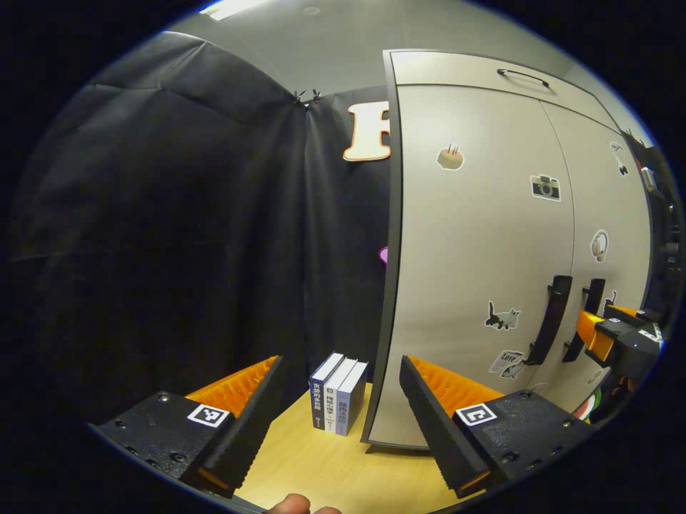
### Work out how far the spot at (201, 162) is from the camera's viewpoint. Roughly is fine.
It's roughly 42 centimeters from the lens.

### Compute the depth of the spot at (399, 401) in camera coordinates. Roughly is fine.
The depth is 31 centimeters.

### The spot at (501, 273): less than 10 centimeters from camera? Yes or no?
No.

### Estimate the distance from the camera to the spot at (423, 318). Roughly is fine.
That's 29 centimeters.

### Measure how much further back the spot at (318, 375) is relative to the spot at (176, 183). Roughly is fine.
Approximately 12 centimeters.

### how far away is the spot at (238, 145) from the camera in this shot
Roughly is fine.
Roughly 52 centimeters from the viewpoint.

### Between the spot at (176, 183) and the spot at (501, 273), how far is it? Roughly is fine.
Somewhere around 61 centimeters.

